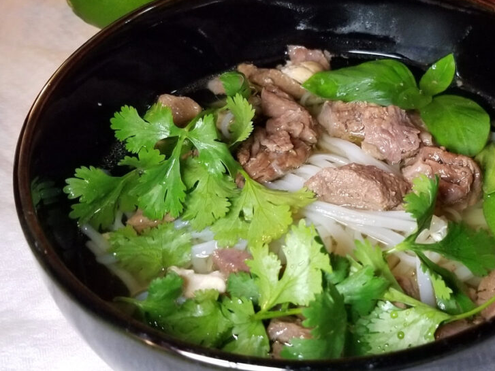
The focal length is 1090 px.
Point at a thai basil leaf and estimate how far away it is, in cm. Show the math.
Location: (370, 84)
Endpoints: (307, 80), (429, 95)
Apparent span = sqrt((429 - 307)**2 + (95 - 80)**2) = 123 px
Actual span ~ 4.6 cm
Depth = focal length * actual span / apparent span = 1090 * 4.6 / 123 = 40.8 cm
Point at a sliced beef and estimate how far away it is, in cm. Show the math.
Location: (373, 128)
Endpoints: (321, 111), (420, 144)
Apparent span = sqrt((420 - 321)**2 + (144 - 111)**2) = 104 px
Actual span ~ 3.8 cm
Depth = focal length * actual span / apparent span = 1090 * 3.8 / 104 = 39.8 cm
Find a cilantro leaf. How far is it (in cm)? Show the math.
Location: (169, 170)
Endpoints: (125, 106), (219, 210)
Apparent span = sqrt((219 - 125)**2 + (210 - 106)**2) = 140 px
Actual span ~ 4.7 cm
Depth = focal length * actual span / apparent span = 1090 * 4.7 / 140 = 36.6 cm
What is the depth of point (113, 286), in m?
0.356
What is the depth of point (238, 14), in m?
0.424
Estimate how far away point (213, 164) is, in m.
0.363
